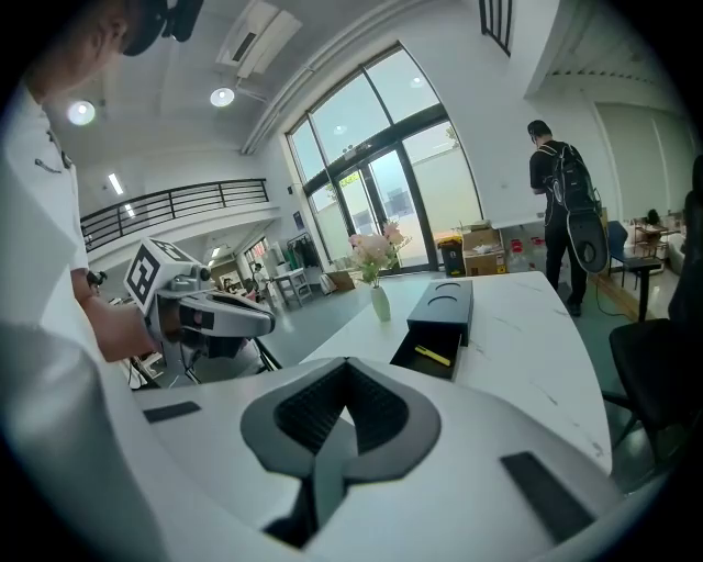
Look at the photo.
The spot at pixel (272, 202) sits 422.5 cm from the camera.
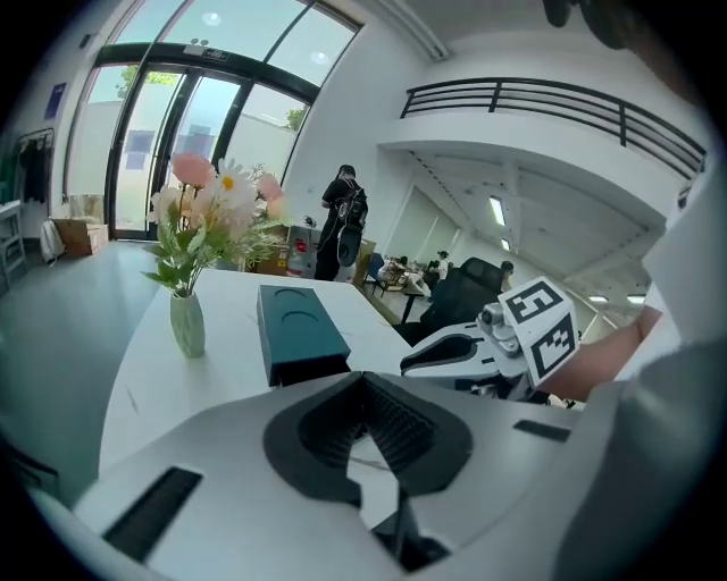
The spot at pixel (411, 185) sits 329.1 cm from the camera.
